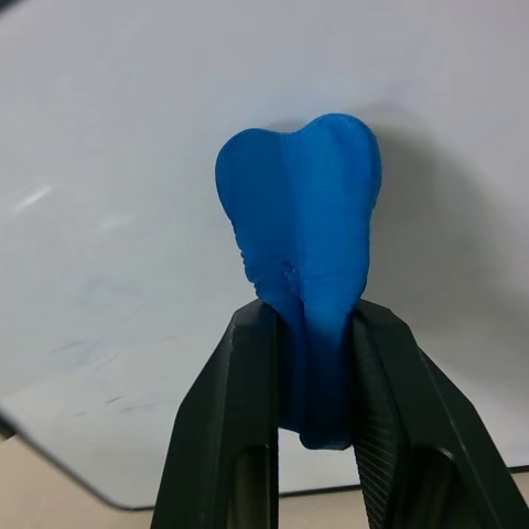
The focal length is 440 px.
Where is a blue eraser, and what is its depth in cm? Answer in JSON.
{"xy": [298, 192], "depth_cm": 8.7}
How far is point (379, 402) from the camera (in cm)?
6.7
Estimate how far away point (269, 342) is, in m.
0.075
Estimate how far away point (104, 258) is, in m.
0.121
